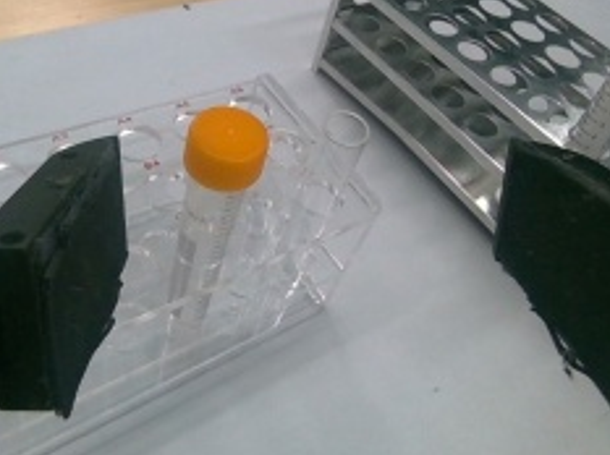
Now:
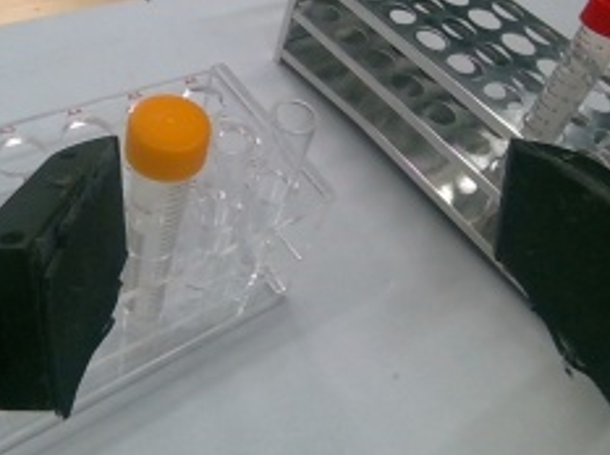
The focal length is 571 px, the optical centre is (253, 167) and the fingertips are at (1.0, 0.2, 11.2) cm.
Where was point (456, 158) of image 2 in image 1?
[497, 169]
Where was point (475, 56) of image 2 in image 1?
[519, 69]
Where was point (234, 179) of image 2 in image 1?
[282, 189]
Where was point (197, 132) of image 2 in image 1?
[257, 143]
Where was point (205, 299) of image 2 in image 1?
[247, 307]
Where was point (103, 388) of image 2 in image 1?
[144, 393]
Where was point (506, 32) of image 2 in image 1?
[550, 45]
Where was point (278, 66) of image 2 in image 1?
[316, 76]
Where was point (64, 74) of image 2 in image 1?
[107, 81]
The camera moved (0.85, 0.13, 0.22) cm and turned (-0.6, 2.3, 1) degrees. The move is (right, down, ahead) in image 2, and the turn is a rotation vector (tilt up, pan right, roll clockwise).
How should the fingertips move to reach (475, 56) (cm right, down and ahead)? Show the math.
In image 1: (519, 69)
Lens distortion: small
Without the rotation = (519, 69) rotated by (0.6, -2.3, -1) degrees = (490, 60)
Parallax in x = 490 - 475 = 15 px
Pixels from centre = 490 - 253 = 237 px
Depth = (focal length × move right - pixels from centre × move ahead) / parallax = (571 × 0.85 - 237 × 0.22) / 15 = (485.35 - 52.14) / 15 = 433.21 / 15 = 28.9 cm
Right of the camera = (x - centre x) × depth / focal length = (475 - 253) × 28.9 / 571 = 11.2 cm
Down from the camera = (y - centre y) × depth / focal length = (56 - 167) × 28.9 / 571 = -5.6 cm
Offset = (right, down, depth) - fingertips = (11.2, -5.6, 28.9) - (1.0, 0.2, 11.2) = (10.2, -5.8, 17.7) cm
Would closing now pinch that exact spot? no
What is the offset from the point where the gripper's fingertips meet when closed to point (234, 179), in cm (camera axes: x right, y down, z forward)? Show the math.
In image 1: (282, 189)
Lens distortion: small
Without the rotation = (282, 189) rotated by (0.6, -2.3, -1) degrees = (259, 183)
Parallax in x = 259 - 234 = 25 px
Pixels from centre = 259 - 253 = 6 px
Depth = (focal length × move right - pixels from centre × move ahead) / parallax = (571 × 0.85 - 6 × 0.22) / 25 = (485.35 - 1.32) / 25 = 484.03 / 25 = 19.4 cm
Right of the camera = (x - centre x) × depth / focal length = (234 - 253) × 19.4 / 571 = -0.6 cm
Down from the camera = (y - centre y) × depth / focal length = (179 - 167) × 19.4 / 571 = 0.4 cm
Offset = (right, down, depth) - fingertips = (-0.6, 0.4, 19.4) - (1.0, 0.2, 11.2) = (-1.6, 0.2, 8.2) cm
Would closing now pinch that exact spot? no
